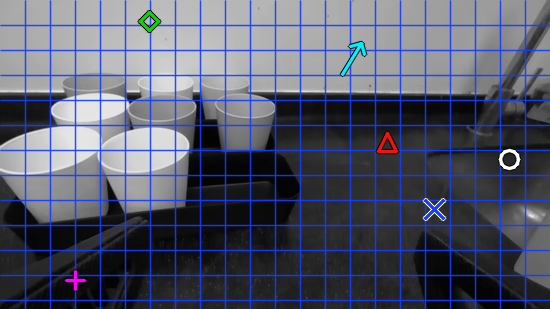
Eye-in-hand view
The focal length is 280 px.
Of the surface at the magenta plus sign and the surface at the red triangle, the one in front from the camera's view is the surface at the magenta plus sign.
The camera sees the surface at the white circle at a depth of 52 cm.
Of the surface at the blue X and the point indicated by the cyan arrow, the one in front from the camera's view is the surface at the blue X.
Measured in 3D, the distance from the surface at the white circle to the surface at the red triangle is 23 cm.
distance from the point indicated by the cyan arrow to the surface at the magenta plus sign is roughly 56 cm
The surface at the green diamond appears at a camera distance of 41 cm.
